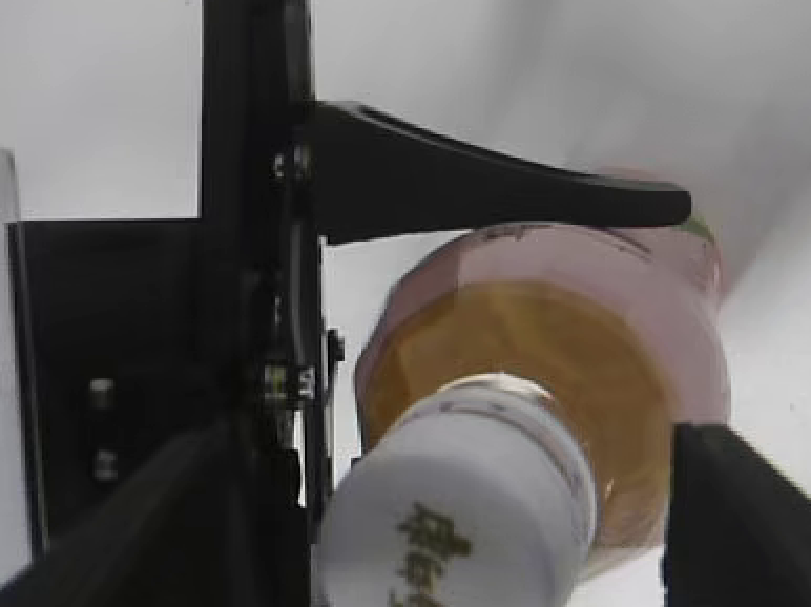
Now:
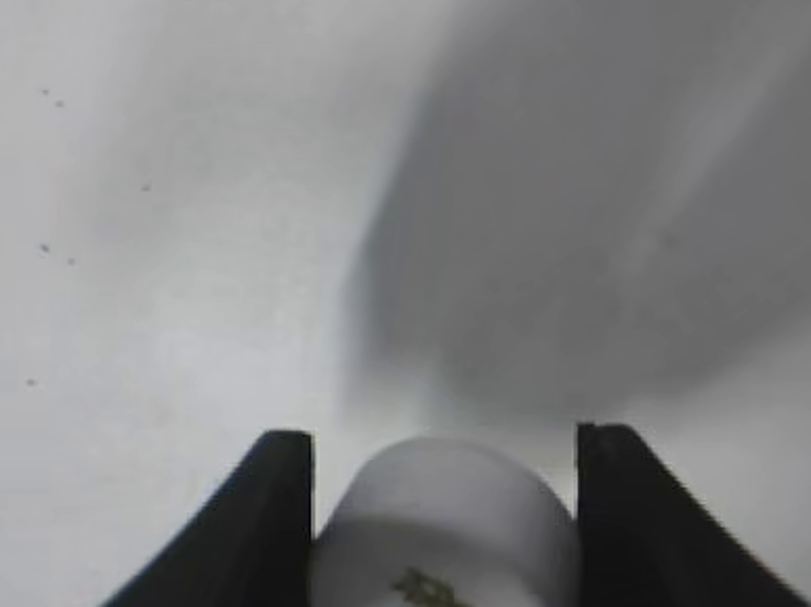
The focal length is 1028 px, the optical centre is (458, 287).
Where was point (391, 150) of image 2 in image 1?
out of view
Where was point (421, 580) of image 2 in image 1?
moved
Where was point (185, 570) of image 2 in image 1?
on the gripper
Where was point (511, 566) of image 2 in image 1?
moved
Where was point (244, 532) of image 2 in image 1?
on the gripper
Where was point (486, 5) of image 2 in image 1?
out of view
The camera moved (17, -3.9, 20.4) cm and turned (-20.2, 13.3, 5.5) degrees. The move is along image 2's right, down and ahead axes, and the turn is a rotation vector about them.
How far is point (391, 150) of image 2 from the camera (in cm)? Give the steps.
Match in image 1: out of view, so can't triangulate
Depth by eye ~ 12.1 cm
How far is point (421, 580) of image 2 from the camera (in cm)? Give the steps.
Match in image 1: it moved, so can't triangulate
Depth by eye ~ 10.6 cm
